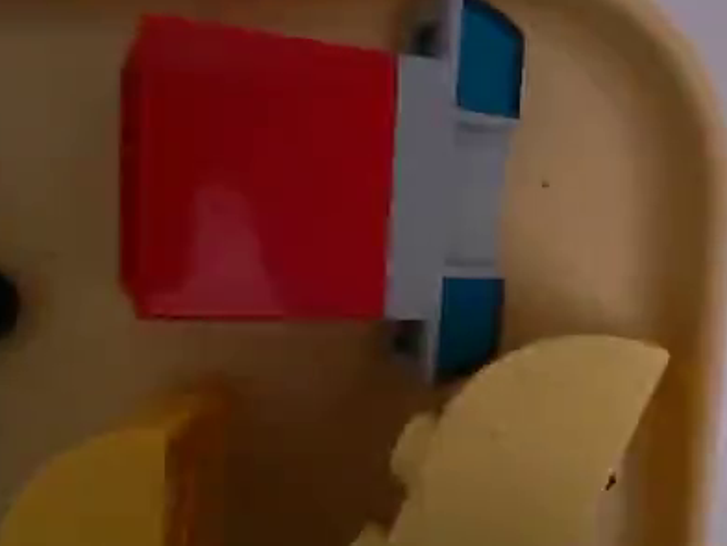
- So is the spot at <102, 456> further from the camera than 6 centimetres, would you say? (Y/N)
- Y.
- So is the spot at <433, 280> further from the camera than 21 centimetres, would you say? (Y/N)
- N.
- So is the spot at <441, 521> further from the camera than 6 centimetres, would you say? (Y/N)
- Y.
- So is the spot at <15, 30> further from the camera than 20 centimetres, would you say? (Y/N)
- N.
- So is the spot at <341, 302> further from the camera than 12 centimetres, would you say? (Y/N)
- N.
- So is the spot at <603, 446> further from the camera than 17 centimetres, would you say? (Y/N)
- N.
